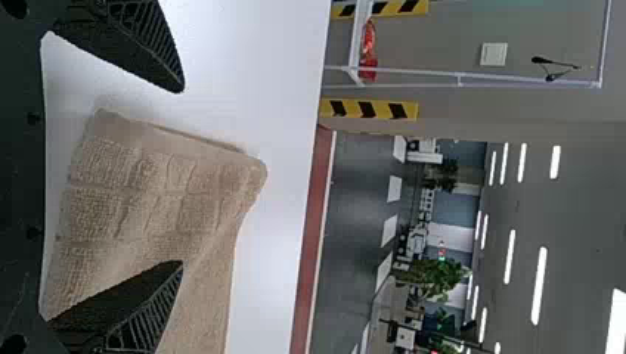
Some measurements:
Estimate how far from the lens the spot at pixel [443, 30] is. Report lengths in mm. The spot at pixel [443, 30] sits about 1838 millimeters away.
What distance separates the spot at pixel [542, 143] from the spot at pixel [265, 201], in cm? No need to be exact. Straight line: 249 centimeters.
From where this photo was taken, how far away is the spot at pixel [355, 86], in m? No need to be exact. 1.95 meters from the camera.
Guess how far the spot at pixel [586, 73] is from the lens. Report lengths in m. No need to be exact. Roughly 1.56 meters from the viewpoint.
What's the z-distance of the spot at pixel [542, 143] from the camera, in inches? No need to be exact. Close to 87 inches.
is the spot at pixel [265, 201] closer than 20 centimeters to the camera No.
